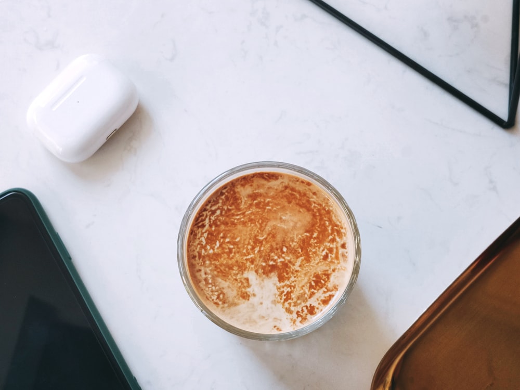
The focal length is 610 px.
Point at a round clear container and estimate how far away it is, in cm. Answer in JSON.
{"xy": [216, 310], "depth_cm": 31.0}
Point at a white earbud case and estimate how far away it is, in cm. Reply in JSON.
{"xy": [82, 108], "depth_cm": 31.6}
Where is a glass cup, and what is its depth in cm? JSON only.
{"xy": [269, 250], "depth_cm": 30.8}
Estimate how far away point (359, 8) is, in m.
0.331
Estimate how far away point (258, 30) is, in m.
0.331
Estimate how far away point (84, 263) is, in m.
0.328
